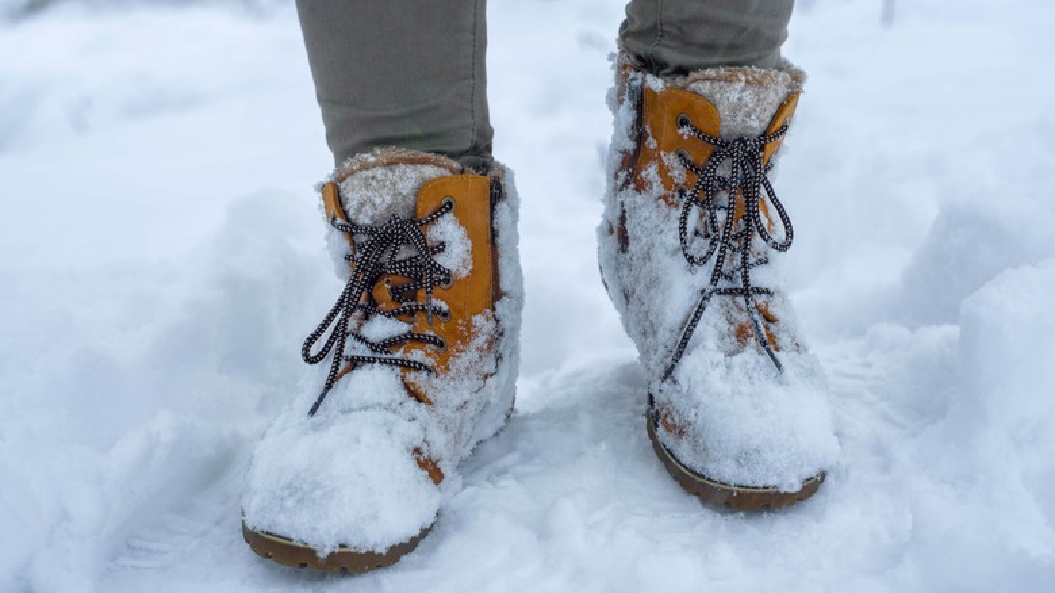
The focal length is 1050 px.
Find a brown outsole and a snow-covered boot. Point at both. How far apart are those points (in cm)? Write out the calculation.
Brown outsole: pixel (332, 559), depth ≈ 55.6 cm
Snow-covered boot: pixel (712, 282), depth ≈ 64.1 cm
Offset in the image plane ≈ 26.3 cm
Depth offset = 64.1 - 55.6 = 8.5 cm
Straight-line distance = √(offset in the image plane² + depth offset²) = √(26.3² + 8.5²) = 27.6 cm
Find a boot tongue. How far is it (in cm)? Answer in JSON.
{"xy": [745, 95], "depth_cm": 62.0}
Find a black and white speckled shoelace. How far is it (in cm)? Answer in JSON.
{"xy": [728, 237], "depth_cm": 64.2}
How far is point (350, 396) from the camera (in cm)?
60.6
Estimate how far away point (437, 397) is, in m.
0.632
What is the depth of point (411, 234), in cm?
62.4
